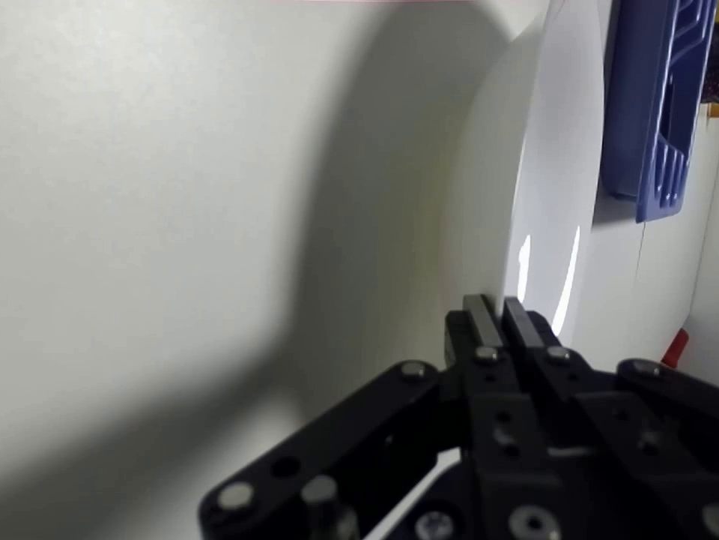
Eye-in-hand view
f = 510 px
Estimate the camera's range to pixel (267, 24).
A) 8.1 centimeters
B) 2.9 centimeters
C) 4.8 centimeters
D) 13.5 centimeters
D) 13.5 centimeters
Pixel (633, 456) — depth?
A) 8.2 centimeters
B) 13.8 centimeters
A) 8.2 centimeters
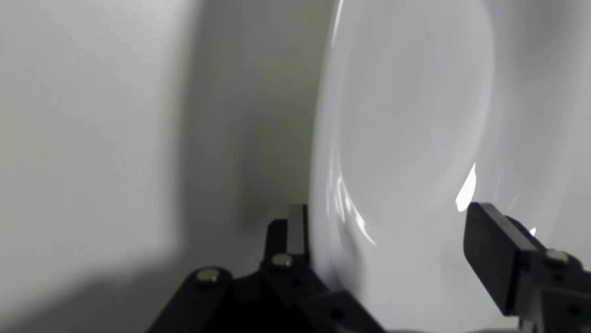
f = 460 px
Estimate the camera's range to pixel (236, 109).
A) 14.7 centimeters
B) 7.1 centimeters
A) 14.7 centimeters
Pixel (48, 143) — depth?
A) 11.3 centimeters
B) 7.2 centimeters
A) 11.3 centimeters
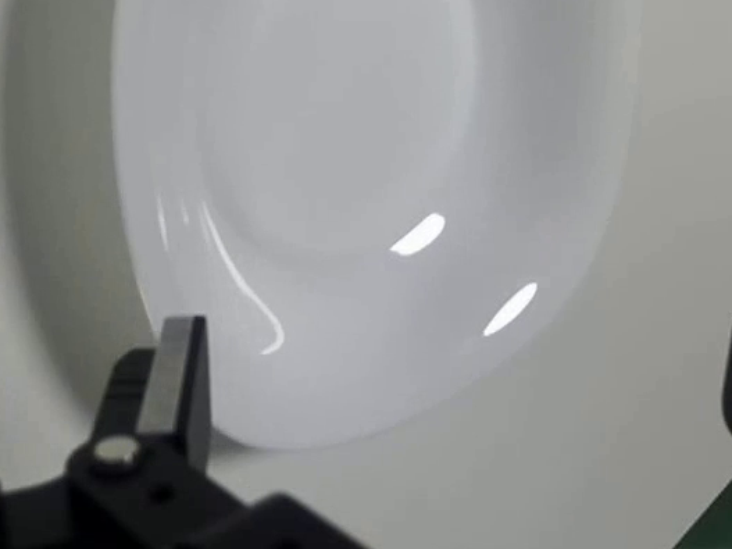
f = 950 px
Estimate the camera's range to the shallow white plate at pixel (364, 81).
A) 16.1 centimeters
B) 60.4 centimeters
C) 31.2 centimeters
C) 31.2 centimeters
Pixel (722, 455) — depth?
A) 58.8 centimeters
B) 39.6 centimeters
A) 58.8 centimeters
